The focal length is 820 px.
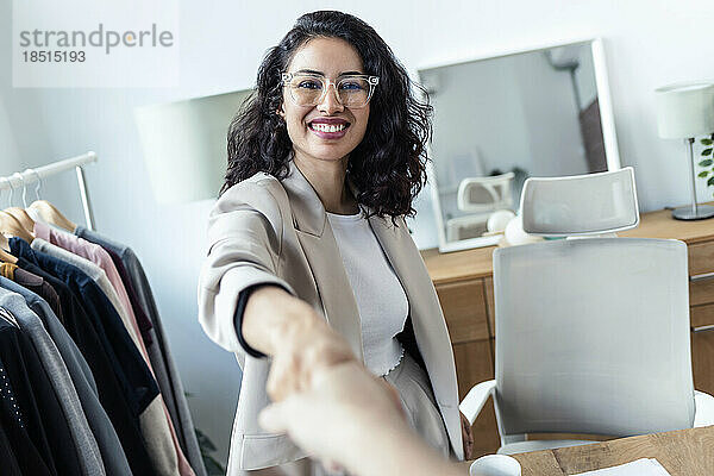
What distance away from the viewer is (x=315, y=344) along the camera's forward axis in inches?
17.9

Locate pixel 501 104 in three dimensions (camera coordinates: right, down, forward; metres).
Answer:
(0.54, -0.50, 3.08)

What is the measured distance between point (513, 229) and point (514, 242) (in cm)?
5

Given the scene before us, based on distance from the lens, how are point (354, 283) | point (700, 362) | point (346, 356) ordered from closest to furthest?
point (346, 356)
point (354, 283)
point (700, 362)

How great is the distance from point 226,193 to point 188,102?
148 cm

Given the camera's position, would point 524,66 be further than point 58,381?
Yes

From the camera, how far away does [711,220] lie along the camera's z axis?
287 centimetres

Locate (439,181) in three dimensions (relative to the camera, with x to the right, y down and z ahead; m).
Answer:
(0.31, -0.21, 3.10)

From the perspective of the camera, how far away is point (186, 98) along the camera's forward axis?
3.11 m

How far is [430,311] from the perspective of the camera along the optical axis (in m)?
1.67

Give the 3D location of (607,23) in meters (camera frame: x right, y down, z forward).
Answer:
(0.93, -0.80, 3.08)

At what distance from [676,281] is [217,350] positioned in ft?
6.33

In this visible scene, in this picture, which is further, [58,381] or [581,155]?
[581,155]

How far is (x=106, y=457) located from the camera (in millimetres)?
1666

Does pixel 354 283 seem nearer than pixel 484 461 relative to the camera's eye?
No

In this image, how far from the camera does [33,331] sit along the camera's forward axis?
150 centimetres

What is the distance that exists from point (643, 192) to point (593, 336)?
1401mm

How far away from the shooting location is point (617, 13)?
10.1 feet

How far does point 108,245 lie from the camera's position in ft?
7.45

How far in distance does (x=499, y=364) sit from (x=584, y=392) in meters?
0.21

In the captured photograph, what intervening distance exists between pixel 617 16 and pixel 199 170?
1653mm

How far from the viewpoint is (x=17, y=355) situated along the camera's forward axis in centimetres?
144

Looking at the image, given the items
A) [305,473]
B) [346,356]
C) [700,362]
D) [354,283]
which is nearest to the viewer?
[346,356]
